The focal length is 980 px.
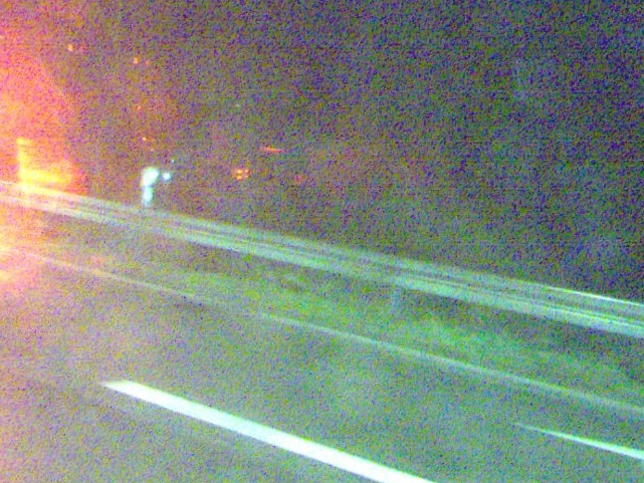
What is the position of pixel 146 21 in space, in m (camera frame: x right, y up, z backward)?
(-3.54, 4.39, -21.01)

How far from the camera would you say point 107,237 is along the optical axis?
48.2 feet

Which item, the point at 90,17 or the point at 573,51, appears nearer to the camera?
the point at 573,51

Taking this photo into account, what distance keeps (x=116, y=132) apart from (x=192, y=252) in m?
5.68

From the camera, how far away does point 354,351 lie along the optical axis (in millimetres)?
9778

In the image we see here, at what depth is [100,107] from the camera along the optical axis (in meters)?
19.5

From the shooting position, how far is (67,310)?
31.0 feet

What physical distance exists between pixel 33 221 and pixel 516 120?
7.97 meters

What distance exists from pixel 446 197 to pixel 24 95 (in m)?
11.5

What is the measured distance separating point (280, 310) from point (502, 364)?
277cm

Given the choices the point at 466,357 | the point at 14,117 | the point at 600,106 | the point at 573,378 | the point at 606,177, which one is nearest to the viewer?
the point at 573,378

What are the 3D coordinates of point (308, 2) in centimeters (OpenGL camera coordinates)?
(-20, 378, -1628)

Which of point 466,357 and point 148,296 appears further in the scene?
point 148,296

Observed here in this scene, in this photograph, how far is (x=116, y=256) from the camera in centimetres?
1331

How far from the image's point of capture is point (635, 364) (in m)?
10.1

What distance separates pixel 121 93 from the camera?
748 inches

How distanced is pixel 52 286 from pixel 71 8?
41.2ft

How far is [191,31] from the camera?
19122 millimetres

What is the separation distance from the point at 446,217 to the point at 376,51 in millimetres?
3664

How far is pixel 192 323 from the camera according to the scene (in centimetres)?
963

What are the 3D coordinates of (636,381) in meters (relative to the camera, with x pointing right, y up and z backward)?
(3.00, -1.30, -9.10)

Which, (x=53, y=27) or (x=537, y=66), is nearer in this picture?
(x=537, y=66)

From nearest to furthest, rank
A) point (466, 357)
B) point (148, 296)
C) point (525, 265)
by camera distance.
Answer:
point (466, 357) < point (148, 296) < point (525, 265)
